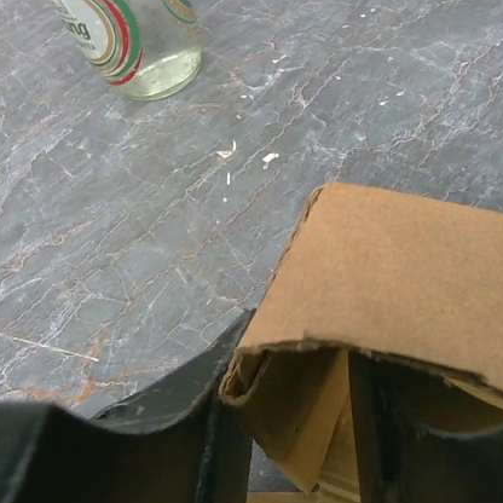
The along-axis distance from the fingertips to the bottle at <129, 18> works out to 156 mm.
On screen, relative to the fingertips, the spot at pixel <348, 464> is lower.
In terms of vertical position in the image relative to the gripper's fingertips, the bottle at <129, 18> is further up.
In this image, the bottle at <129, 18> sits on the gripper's left.
